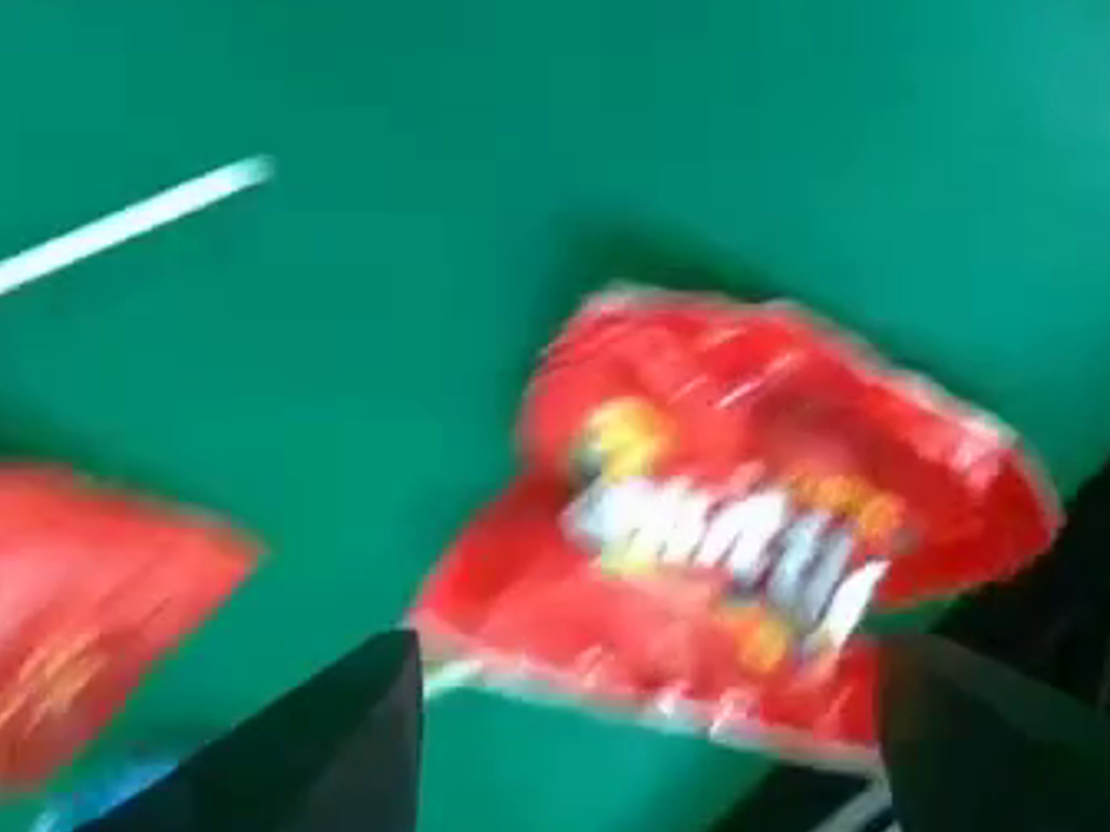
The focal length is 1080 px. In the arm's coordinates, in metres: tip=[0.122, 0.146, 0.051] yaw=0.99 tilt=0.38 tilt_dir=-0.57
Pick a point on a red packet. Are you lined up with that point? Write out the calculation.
Red packet: pixel (764, 523)
Spot straight below the gripper: (644, 375)
Gap right in the picture ≈ 0.017 m
Gap up in the picture ≈ -0.017 m
Picture right, in the arm's axes = (cos(yaw), sin(yaw)) = (cos(0.99), sin(0.99)) = (0.549, 0.836)
Picture up, in the arm's axes = (-sin(yaw), cos(yaw)) = (-0.836, 0.549)
Move = gap right · picture right + gap up · picture up = 0.017 · (0.549, 0.836) + (-0.017) · (-0.836, 0.549) = (0.024, 0.005) m
Target = tip + move = (0.122, 0.146) + (0.024, 0.005) = (0.146, 0.151) m
Length of the move = √(0.024² + 0.005²) = 0.025 m
Lined up (within 0.02 m)? 0.025 ≥ 0.02, so no
